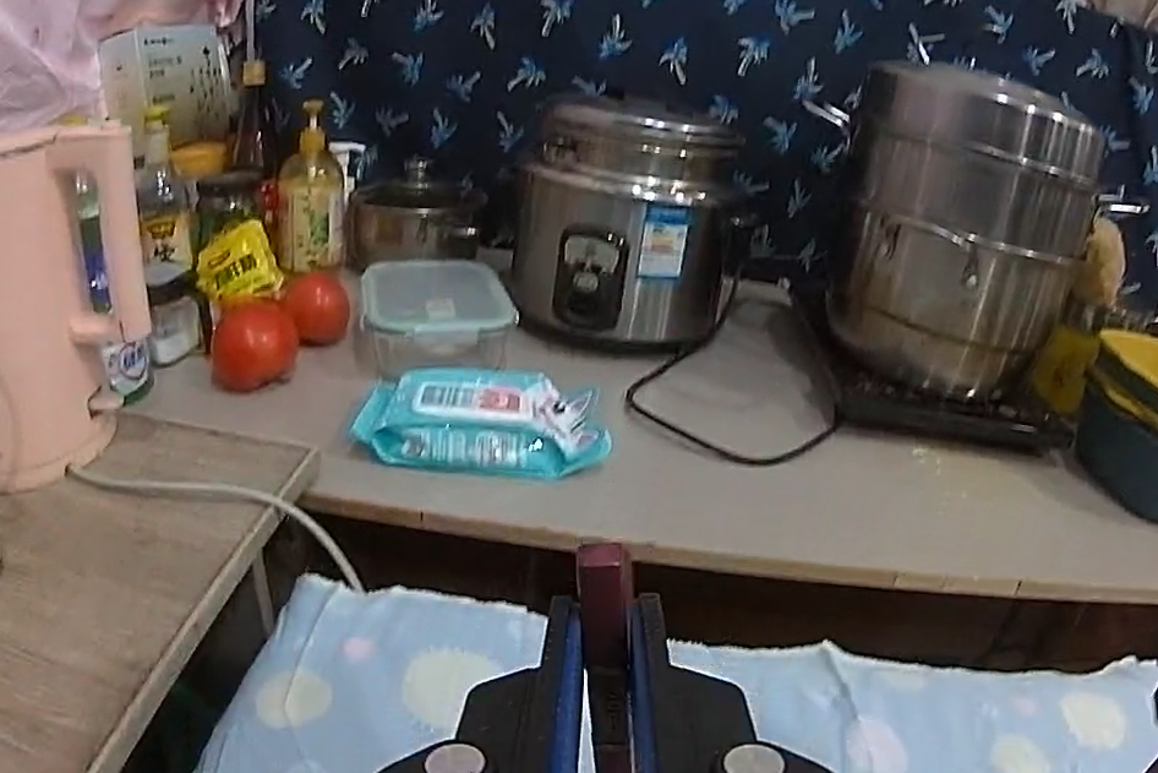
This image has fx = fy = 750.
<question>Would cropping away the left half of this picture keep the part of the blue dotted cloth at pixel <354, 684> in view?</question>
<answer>no</answer>
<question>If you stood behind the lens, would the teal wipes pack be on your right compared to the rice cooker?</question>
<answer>no</answer>
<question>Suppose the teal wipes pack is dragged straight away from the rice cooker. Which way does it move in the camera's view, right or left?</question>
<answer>left</answer>
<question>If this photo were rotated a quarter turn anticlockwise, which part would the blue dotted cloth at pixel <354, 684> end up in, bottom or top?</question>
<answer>bottom</answer>
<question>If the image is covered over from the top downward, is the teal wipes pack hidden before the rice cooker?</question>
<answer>no</answer>
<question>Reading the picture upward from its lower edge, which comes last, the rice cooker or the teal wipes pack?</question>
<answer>the rice cooker</answer>
